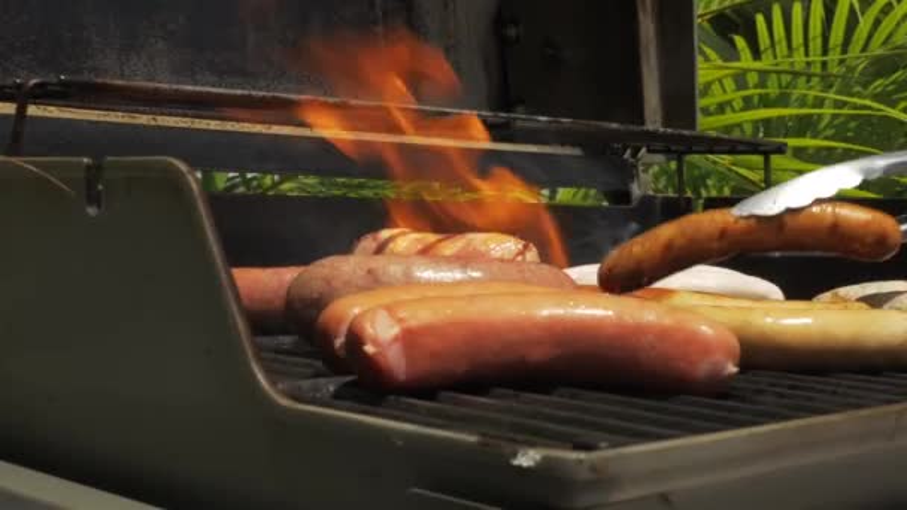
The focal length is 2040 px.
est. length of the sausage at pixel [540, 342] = 13.0 centimetres
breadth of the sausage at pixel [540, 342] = 2.9 centimetres
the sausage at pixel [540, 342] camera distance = 67.7 centimetres
